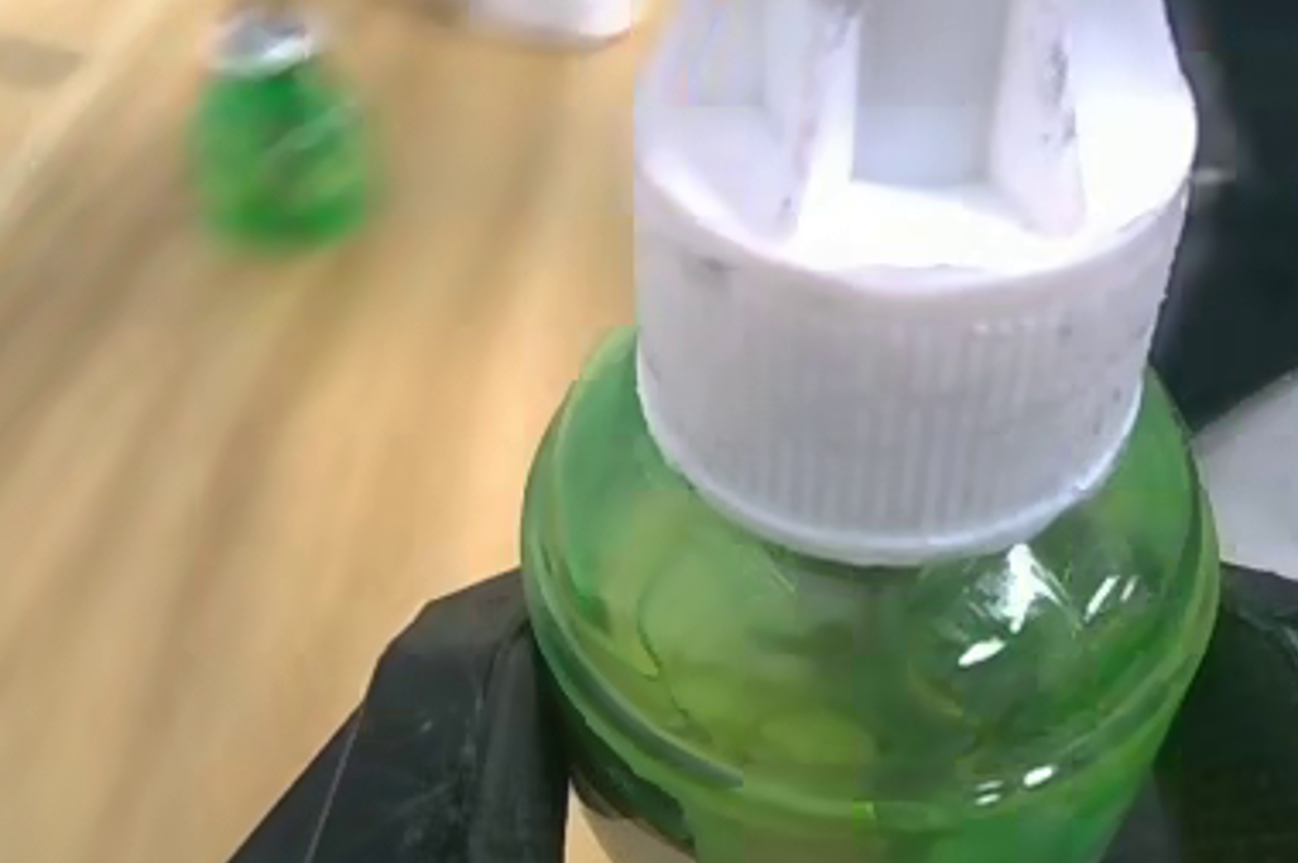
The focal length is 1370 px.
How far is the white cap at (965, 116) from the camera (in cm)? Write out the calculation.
True size ≈ 2.4 cm
Edge pixels: (638, 116), (1193, 116)
Size in pixels = 1193 - 638 = 555 px
Depth = focal length × true size / size in pixels = 1370 × 2.4 / 555 = 5.9 cm
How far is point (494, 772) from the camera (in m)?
0.070
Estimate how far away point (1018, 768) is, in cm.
7.1
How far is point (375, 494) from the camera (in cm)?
28.5
